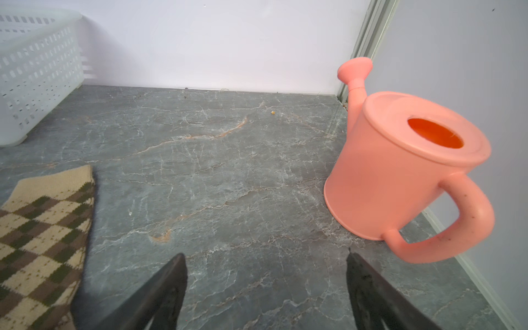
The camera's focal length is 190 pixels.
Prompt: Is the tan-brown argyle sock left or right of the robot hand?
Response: Left

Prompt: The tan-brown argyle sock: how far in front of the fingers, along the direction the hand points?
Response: Approx. 83 millimeters

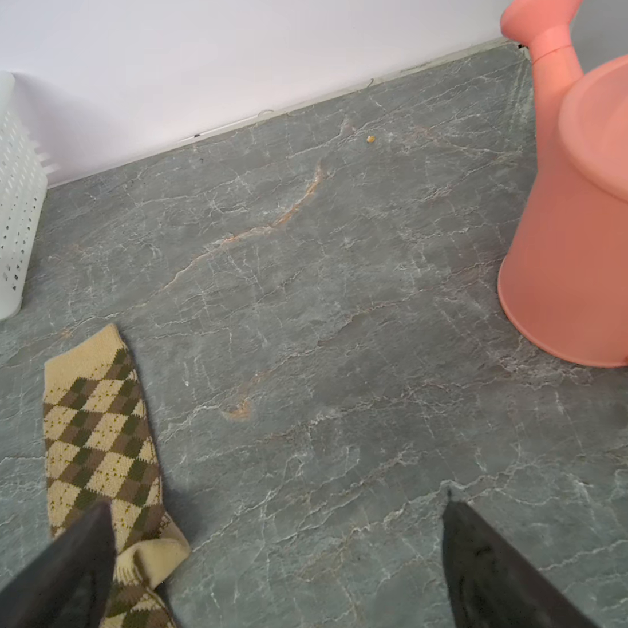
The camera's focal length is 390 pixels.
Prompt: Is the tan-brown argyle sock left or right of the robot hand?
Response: Left

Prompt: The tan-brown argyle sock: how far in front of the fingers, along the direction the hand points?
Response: Approx. 129 millimeters

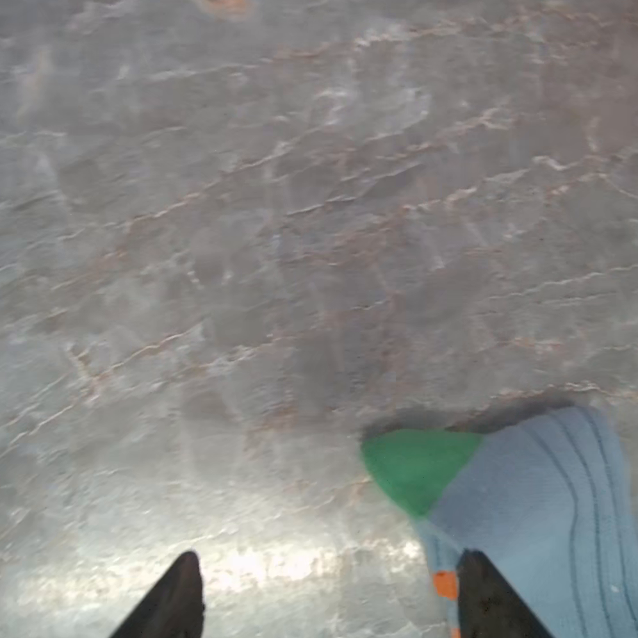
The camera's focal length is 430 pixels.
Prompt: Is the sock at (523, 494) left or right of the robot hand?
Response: Right

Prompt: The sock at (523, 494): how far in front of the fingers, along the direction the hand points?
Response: Approx. 49 millimeters

